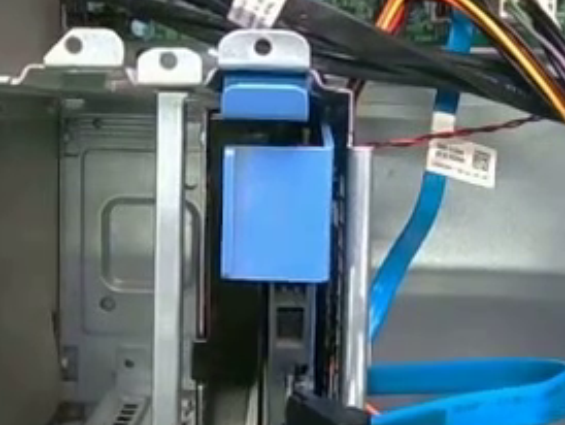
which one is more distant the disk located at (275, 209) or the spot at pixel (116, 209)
The spot at pixel (116, 209) is farther.
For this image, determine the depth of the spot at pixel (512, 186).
12.6 inches or so.
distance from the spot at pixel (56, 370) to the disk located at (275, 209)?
About 7.0 inches, straight-line.
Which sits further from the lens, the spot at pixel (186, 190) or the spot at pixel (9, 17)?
I'd go with the spot at pixel (9, 17).
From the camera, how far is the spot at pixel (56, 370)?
The camera is 12.1 inches from the spot at pixel (56, 370).
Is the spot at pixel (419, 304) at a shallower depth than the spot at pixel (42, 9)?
No
